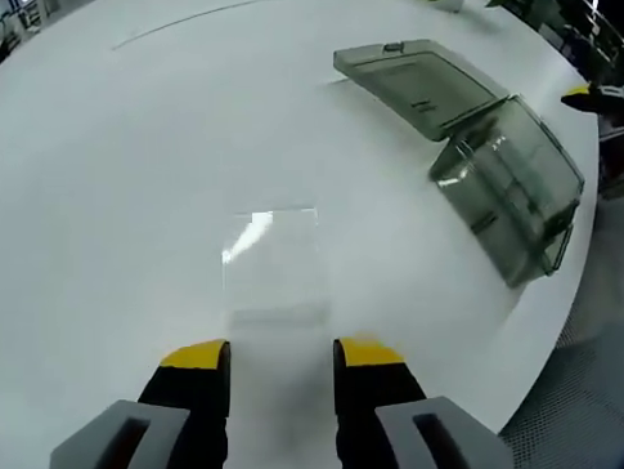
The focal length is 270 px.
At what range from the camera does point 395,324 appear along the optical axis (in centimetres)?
14.4

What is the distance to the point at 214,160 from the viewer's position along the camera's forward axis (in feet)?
0.564

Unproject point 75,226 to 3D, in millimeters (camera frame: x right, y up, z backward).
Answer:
(-167, 4, -139)

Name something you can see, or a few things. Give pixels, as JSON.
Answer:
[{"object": "clear divider", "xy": [270, 254]}]

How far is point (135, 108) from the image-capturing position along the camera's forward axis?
187 millimetres

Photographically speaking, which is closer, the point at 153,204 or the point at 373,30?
the point at 153,204

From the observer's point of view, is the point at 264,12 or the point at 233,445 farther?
the point at 264,12

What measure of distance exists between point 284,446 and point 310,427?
18 mm

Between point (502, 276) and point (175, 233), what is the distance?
22.7cm

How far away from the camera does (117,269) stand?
13.4 centimetres

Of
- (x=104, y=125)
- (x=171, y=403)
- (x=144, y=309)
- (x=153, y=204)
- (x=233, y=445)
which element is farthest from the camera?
(x=104, y=125)

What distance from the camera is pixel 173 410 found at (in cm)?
6.0

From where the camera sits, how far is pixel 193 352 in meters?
0.092

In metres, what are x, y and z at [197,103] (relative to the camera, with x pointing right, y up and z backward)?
(-0.094, 0.109, -0.193)

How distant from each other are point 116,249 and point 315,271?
126mm

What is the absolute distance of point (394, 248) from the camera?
0.533 feet

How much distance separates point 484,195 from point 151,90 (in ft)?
0.946

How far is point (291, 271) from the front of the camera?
149 millimetres
